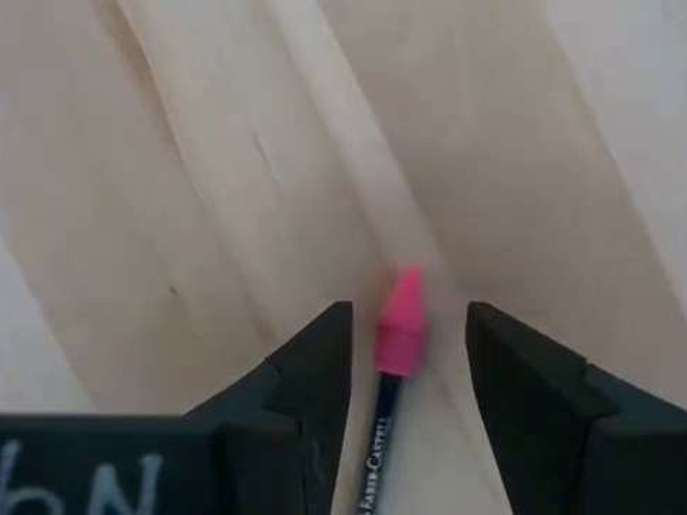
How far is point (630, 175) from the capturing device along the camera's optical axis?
4.42 inches

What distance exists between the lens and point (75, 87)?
115mm

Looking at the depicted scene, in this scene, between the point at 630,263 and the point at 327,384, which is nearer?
the point at 327,384

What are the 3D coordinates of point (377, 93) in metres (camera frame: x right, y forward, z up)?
(0.008, 0.113, 0.040)

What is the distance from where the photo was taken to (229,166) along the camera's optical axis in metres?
0.115

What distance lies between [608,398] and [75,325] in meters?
0.116

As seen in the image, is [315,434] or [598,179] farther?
[598,179]

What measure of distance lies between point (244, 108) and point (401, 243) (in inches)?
1.99

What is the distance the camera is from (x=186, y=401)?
0.117 metres

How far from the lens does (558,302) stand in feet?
0.373

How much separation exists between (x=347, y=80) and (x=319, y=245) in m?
0.041

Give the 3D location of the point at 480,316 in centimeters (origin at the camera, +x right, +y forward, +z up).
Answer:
(2.9, 9.8, -1.3)

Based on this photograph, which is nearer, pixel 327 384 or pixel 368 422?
pixel 327 384

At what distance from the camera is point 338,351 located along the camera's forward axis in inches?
3.53

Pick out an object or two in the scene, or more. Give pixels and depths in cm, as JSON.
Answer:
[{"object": "pink eraser cap", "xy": [402, 322], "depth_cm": 11.2}]

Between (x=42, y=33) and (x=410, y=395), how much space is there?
12.6 cm

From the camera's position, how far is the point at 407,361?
0.111 metres

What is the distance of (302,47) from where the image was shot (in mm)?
113
